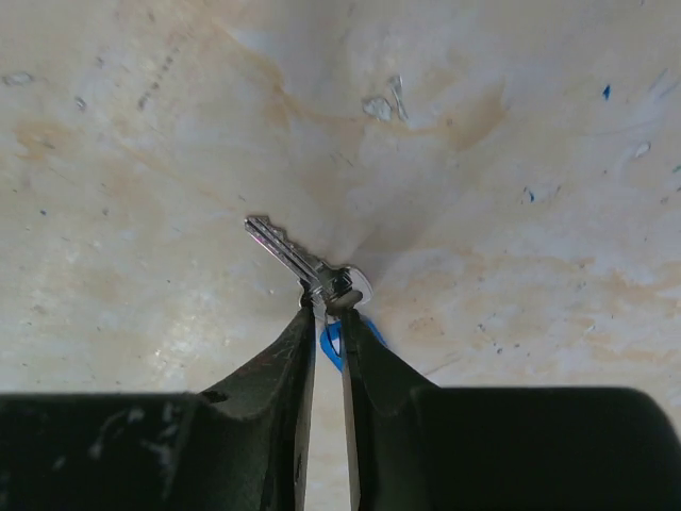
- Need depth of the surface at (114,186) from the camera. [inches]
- 4.5 inches, roughly.
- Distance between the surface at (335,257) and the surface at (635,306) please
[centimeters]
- My estimate is 13.2 centimeters.
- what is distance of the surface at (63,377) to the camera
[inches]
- That's 6.3 inches.
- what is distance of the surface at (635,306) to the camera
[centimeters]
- 17.3 centimeters from the camera.
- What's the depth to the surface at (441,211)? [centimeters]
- I'd say 13.2 centimeters.
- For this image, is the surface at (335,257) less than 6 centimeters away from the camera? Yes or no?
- No
